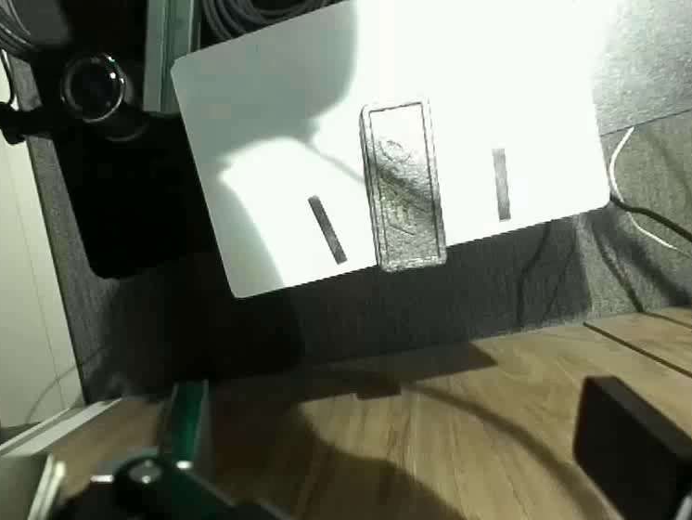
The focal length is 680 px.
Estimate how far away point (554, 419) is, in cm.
74.0
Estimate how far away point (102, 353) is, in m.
1.484
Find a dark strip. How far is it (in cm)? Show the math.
Pixel: (328, 229)
Opposite edges: (312, 197), (342, 262)
Apparent size = sqrt((342 - 312)^2 + (262 - 197)^2) = 72 px
Real size: about 5.8 cm
Distance from the camera = focal length * real size / apparent size = 680 * 5.8 / 72 = 54.8 cm
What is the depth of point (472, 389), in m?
0.938
